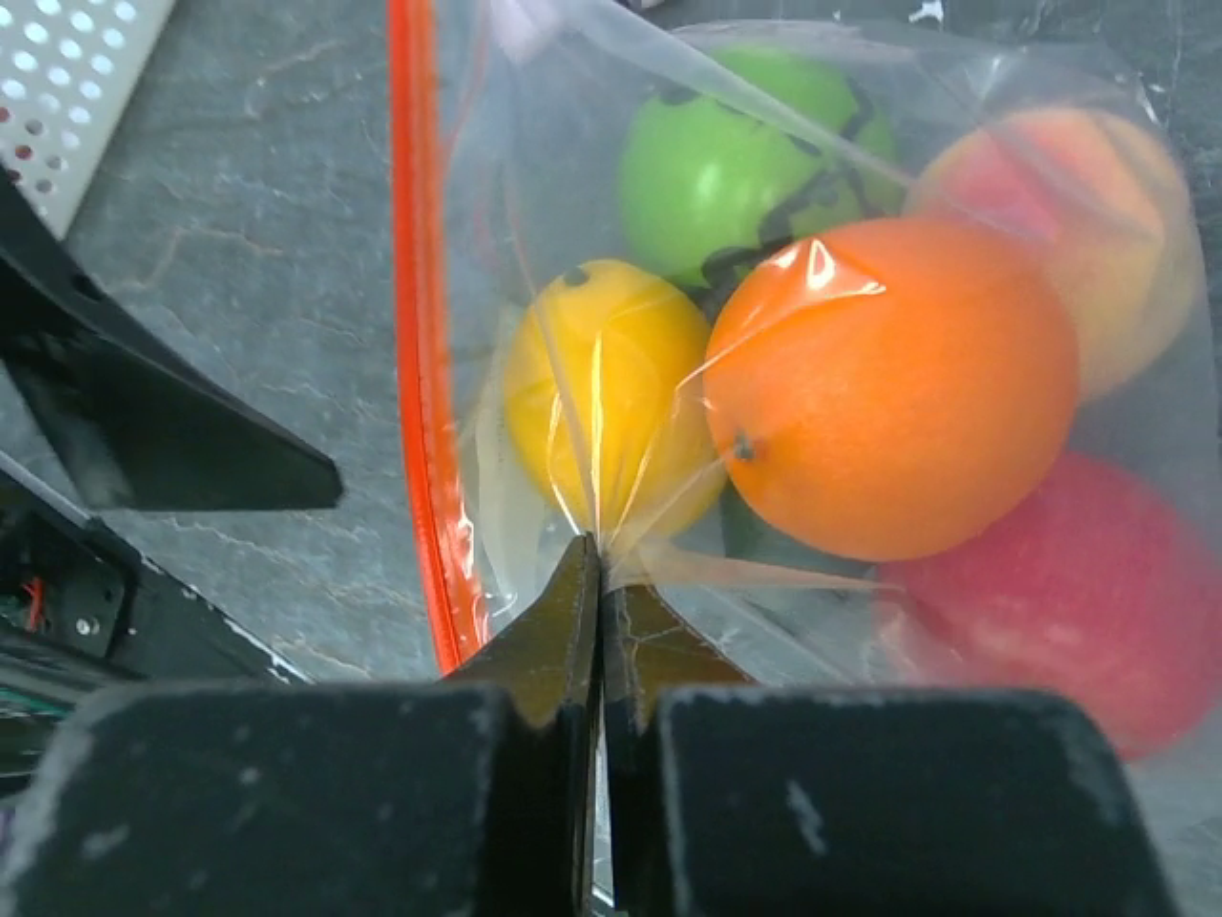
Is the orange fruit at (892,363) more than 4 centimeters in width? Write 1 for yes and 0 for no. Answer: 1
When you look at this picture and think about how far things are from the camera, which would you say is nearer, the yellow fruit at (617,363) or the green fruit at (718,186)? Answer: The yellow fruit is closest.
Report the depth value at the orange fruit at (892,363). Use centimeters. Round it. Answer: Its depth is about 16 centimeters.
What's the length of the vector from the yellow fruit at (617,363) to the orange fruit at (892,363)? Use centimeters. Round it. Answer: I'd say 6 centimeters.
